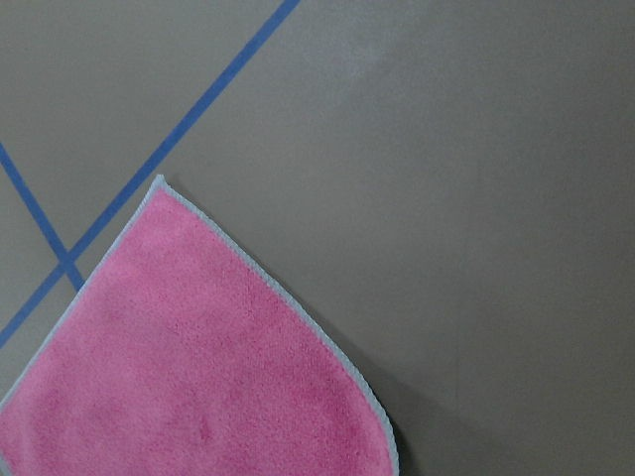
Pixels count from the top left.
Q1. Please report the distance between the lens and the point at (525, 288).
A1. Somewhere near 22.4 centimetres.

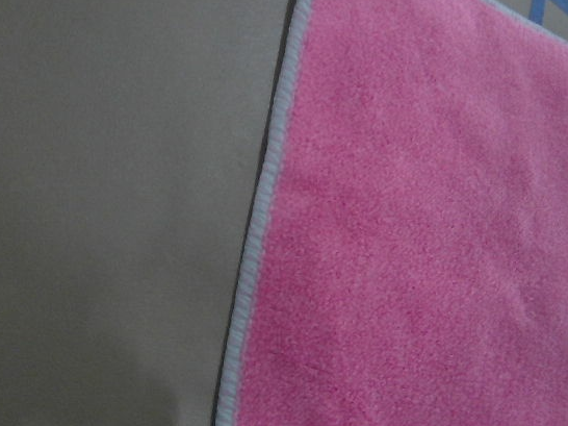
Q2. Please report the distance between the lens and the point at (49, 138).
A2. Somewhere near 15.1 centimetres.

